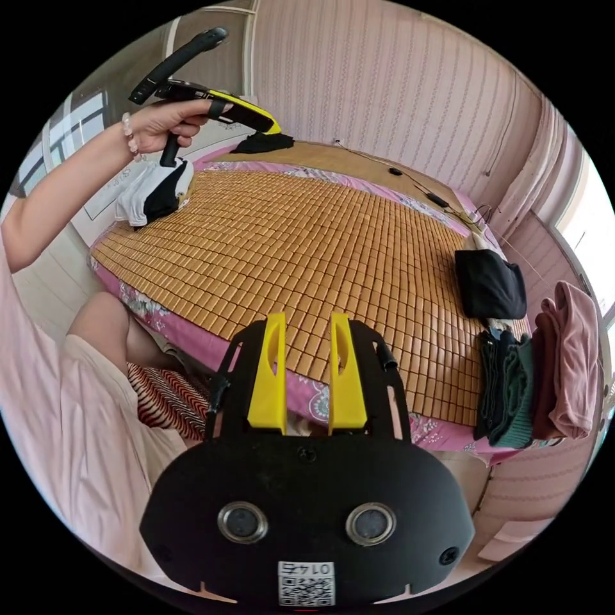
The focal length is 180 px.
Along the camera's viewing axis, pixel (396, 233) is 55.7 cm out.
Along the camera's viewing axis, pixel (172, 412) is 26.8 cm out.
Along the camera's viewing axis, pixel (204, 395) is 42.6 cm out.
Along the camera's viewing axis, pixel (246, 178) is 71.5 cm out.
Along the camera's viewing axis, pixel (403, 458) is 4.1 cm out.
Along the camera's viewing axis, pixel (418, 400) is 29.9 cm out.
